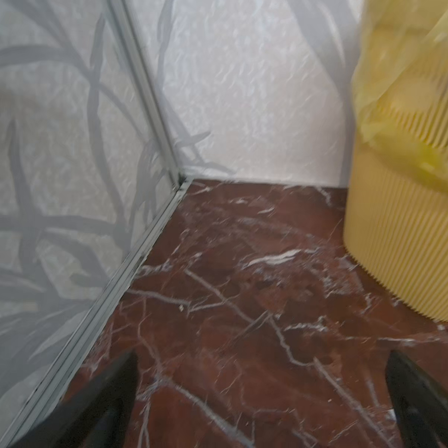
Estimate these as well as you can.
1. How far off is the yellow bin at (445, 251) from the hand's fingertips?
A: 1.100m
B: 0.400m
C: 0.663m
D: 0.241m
D
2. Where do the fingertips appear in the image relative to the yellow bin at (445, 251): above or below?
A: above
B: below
B
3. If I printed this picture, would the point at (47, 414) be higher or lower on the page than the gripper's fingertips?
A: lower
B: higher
A
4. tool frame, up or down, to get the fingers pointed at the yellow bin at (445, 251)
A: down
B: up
A
